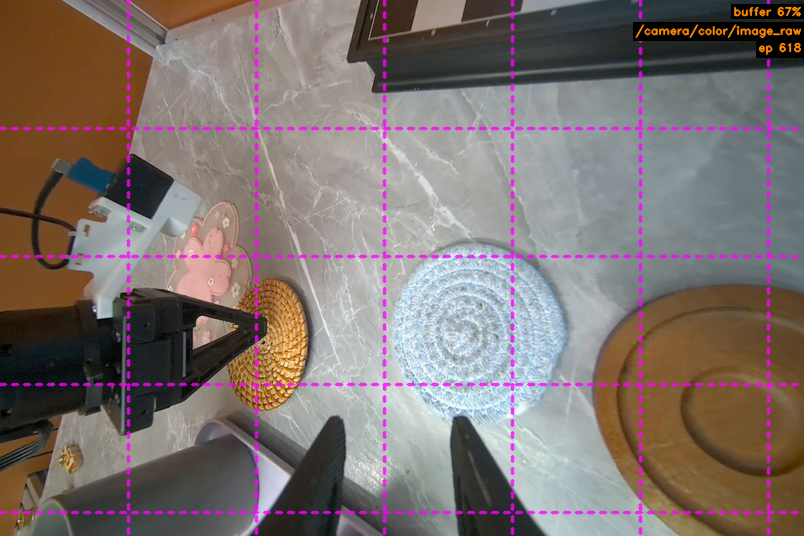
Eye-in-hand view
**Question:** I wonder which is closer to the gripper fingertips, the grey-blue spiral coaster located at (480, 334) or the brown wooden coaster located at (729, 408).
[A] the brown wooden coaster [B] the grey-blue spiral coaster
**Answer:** [B] the grey-blue spiral coaster

